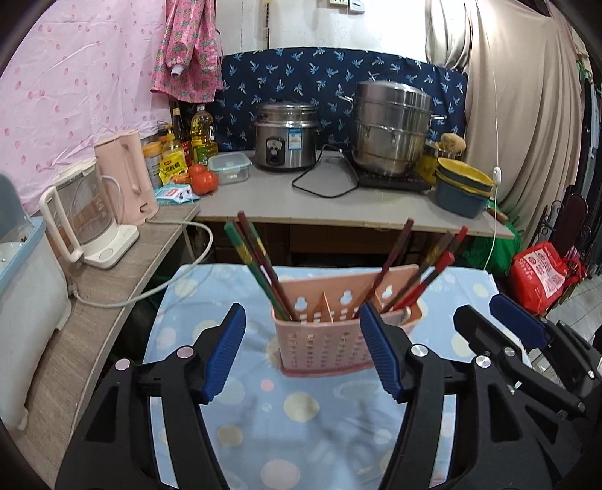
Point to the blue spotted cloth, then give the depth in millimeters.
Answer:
[301,414], 251 millimeters

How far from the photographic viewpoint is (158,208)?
57.4 centimetres

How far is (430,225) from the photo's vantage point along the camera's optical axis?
0.588 meters

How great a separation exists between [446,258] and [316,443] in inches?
10.67

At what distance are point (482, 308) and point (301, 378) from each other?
0.402 m

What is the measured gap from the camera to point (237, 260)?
0.830 meters

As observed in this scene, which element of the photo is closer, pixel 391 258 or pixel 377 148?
pixel 391 258

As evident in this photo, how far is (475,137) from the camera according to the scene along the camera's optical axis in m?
0.756

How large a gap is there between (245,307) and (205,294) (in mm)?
89

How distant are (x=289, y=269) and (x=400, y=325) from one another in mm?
290

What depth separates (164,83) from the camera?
0.635m

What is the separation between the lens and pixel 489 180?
58.5 cm

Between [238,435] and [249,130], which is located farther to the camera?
[249,130]

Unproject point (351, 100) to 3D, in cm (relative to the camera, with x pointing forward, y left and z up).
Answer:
(71.9, -18.3, 52.9)

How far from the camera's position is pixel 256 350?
0.334 metres

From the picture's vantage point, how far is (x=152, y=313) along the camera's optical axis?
21.26 inches

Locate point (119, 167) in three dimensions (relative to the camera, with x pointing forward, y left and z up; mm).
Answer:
(399, 431, 181)

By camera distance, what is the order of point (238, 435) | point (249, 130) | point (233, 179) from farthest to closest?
point (249, 130)
point (233, 179)
point (238, 435)
